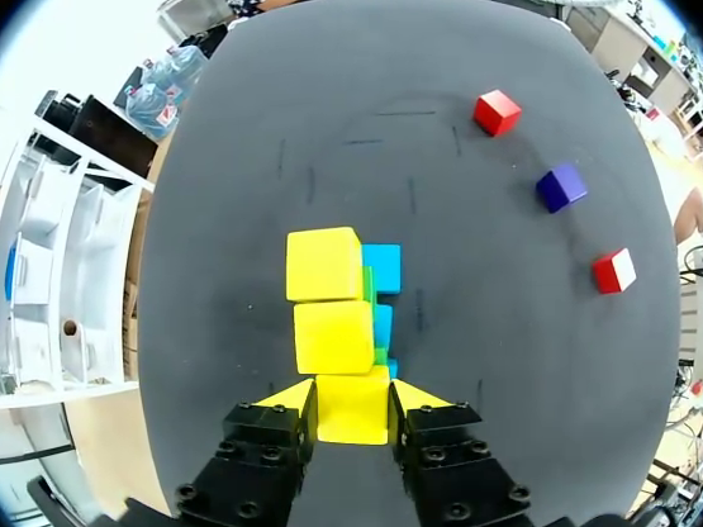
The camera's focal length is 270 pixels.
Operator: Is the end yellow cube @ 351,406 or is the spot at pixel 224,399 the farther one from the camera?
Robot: the spot at pixel 224,399
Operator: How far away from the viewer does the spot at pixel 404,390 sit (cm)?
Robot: 9.5 cm
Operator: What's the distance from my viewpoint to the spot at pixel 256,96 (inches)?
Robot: 10.3 in
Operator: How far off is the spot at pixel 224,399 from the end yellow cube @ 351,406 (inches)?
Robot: 6.3 in
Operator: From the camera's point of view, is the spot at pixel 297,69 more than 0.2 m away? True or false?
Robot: true
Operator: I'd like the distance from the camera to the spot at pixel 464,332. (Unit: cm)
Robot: 17.9 cm
